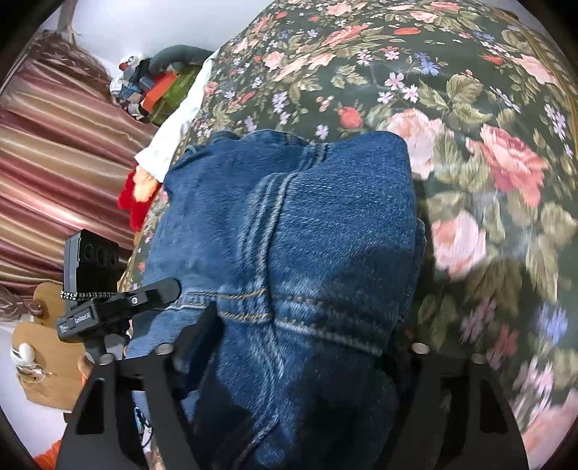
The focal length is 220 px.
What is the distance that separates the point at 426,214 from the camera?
10.8 cm

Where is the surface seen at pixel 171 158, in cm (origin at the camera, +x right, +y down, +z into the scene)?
(-31.5, -22.6, 49.6)

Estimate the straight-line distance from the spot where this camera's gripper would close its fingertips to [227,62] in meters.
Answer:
0.587

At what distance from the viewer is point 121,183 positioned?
1310 mm

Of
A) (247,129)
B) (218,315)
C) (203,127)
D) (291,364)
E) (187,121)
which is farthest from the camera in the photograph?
(187,121)

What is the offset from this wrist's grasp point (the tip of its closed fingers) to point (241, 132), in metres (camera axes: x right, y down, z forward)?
(-0.062, -0.175, 0.119)

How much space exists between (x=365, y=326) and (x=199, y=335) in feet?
0.217

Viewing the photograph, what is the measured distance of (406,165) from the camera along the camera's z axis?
8.8cm

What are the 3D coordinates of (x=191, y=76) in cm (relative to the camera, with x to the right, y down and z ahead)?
(-69.7, -116.7, 110.6)

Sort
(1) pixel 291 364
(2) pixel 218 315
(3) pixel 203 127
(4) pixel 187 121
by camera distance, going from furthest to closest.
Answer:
(4) pixel 187 121 > (3) pixel 203 127 > (2) pixel 218 315 > (1) pixel 291 364

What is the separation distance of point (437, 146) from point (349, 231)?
0.090 meters

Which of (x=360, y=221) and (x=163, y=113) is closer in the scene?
(x=360, y=221)

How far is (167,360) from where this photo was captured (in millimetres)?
66

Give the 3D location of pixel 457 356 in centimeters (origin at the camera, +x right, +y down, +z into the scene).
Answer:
(8.9, 6.0, 8.2)

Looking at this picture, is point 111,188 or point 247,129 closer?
point 247,129

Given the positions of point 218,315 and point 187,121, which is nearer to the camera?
point 218,315

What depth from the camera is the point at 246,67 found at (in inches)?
13.96

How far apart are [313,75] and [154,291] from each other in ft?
0.728

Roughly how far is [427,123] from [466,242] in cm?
7.7

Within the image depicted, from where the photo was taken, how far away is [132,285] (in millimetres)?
368

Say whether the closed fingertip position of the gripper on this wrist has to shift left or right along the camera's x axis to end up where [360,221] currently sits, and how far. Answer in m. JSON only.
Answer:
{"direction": "right", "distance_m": 0.025}

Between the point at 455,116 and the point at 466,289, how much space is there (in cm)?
10.5

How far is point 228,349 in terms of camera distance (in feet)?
0.290

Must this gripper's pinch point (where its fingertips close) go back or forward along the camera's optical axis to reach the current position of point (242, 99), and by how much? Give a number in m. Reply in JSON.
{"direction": "forward", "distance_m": 0.179}

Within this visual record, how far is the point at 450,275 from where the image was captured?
3.77 inches

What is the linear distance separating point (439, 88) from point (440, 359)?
0.158 metres

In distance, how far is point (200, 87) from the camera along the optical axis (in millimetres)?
503
